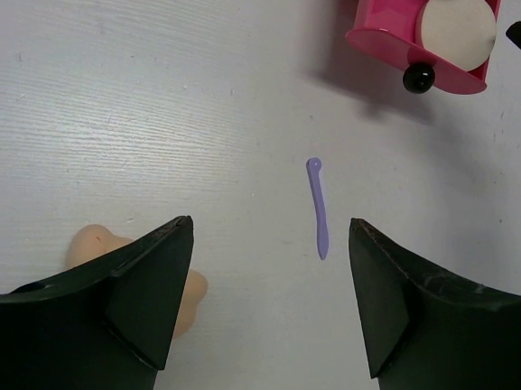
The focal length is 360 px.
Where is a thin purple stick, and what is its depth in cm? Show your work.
Pixel: (313, 163)
Endpoints: (313, 158), (326, 256)
Span in pixels = √((326 − 313)² + (256 − 158)²) = 99 px
Actual span ≈ 10.4 cm
Depth = focal length × actual span ÷ span in pixels = 360 × 10.4 ÷ 99 = 37.8 cm
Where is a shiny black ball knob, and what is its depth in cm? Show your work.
Pixel: (420, 75)
Endpoints: (403, 78), (434, 78)
Span in pixels = 434 − 403 = 31 px
Actual span ≈ 3.0 cm
Depth = focal length × actual span ÷ span in pixels = 360 × 3.0 ÷ 31 = 34.8 cm
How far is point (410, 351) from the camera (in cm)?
7.6
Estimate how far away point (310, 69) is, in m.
0.382
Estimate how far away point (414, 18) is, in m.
0.369
